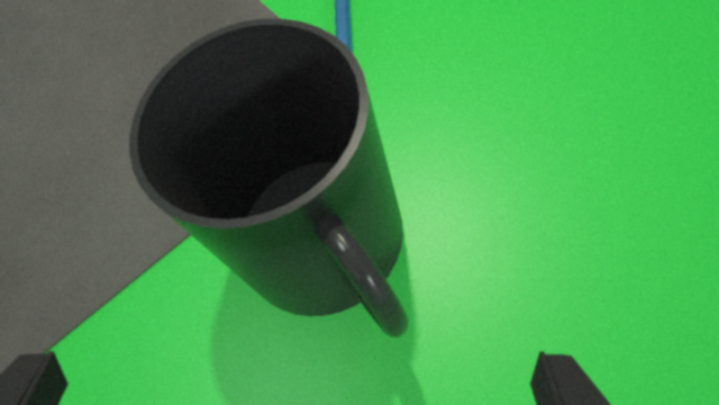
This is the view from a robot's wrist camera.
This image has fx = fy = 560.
The Euclidean distance from the mug at 264,152 to the point at 578,259 measures 15.6cm.
The camera sees the point at 154,241 at a depth of 29.9cm.
From the camera, the point at 30,46 is more distant than the point at 294,109 by 12.7cm.
The distance between the lens and the point at 492,348 is 24.8cm.
The segment joining the point at 154,241 and the point at 492,348 has a length of 18.0cm.
